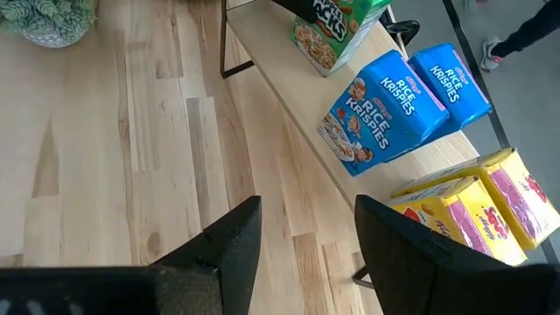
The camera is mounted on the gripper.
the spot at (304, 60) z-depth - 0.360m.
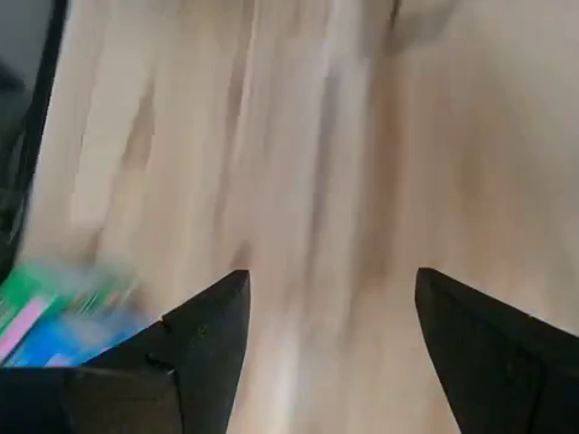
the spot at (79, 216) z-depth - 0.433m.
